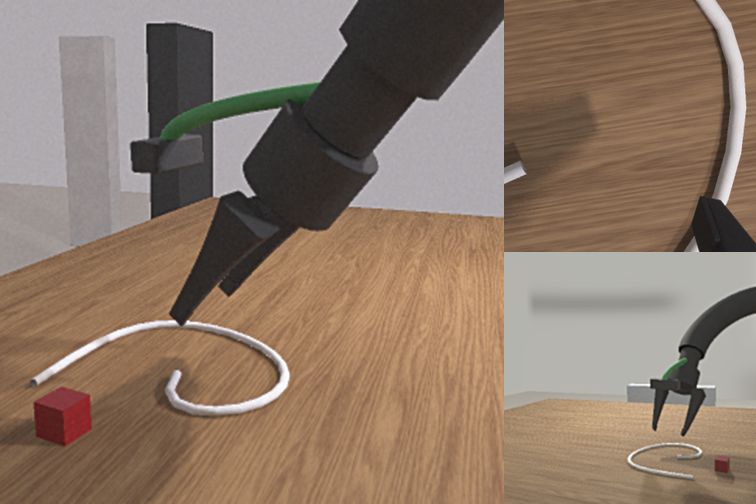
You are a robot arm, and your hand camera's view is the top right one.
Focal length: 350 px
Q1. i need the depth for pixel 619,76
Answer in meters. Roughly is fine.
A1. 0.16 meters

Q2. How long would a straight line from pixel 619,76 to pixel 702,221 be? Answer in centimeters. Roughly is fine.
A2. 8 centimeters

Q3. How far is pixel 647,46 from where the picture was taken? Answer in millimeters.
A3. 165 millimeters

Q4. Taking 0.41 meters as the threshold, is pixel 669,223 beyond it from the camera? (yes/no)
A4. no

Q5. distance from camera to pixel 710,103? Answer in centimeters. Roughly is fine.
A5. 17 centimeters

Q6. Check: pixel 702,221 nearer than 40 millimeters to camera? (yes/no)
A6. no

